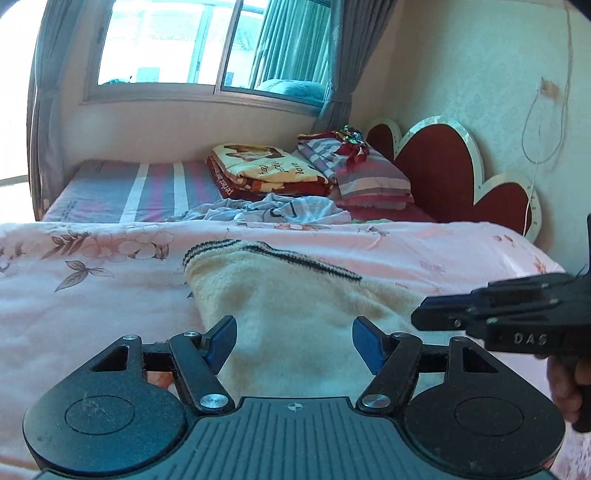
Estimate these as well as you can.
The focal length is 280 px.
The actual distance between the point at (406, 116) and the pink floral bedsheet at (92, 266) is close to 6.6 feet.
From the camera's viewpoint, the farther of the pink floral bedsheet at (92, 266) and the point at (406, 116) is the point at (406, 116).
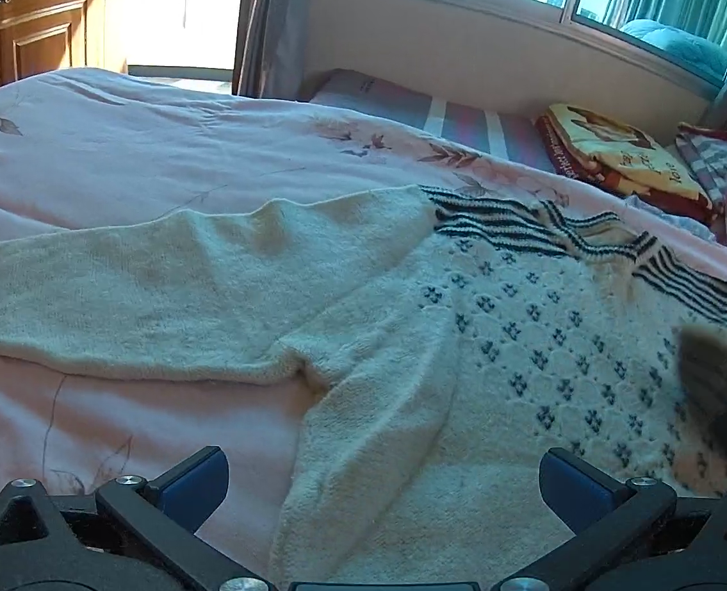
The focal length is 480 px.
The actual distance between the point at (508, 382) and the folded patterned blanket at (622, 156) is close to 4.2 feet.
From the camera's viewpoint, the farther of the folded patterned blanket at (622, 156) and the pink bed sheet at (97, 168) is the folded patterned blanket.
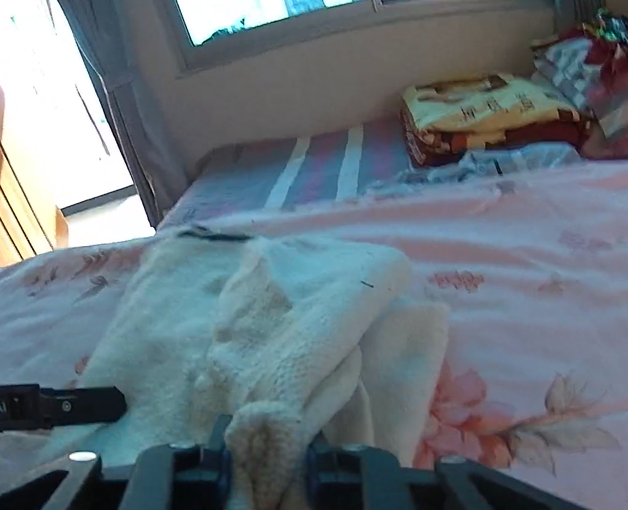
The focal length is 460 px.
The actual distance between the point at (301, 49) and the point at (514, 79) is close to 2.7 feet.
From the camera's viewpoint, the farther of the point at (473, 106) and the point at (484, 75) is the point at (484, 75).
